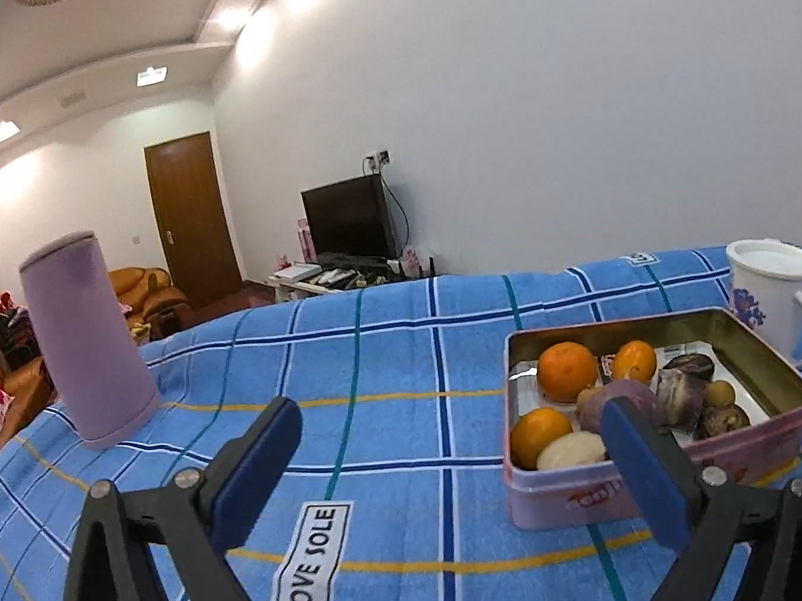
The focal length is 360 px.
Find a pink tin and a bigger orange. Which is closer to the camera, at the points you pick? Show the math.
Pink tin: at (579, 494), depth: about 14.9 cm
Bigger orange: at (566, 366), depth: about 24.0 cm
Compare the depths: 14.9 < 24.0
Answer: pink tin
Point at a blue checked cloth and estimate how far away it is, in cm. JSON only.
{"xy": [438, 577], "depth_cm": 14.0}
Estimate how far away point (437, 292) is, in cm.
36.7
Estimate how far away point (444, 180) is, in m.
1.586
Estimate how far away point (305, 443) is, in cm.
25.9
